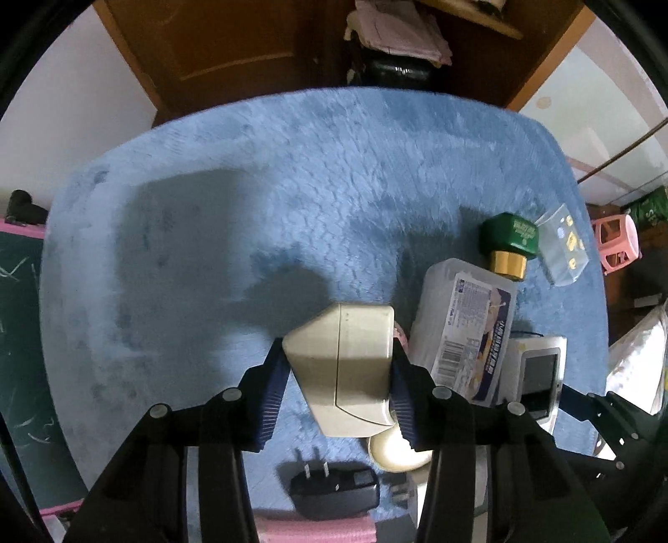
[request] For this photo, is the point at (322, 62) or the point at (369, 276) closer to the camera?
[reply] point at (369, 276)
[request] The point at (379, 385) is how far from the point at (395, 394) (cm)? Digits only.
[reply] 0.8
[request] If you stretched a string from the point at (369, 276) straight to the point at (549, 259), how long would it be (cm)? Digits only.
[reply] 17.2
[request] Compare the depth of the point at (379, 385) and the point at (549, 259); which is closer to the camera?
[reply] point at (379, 385)
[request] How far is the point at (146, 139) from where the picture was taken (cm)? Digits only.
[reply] 17.2
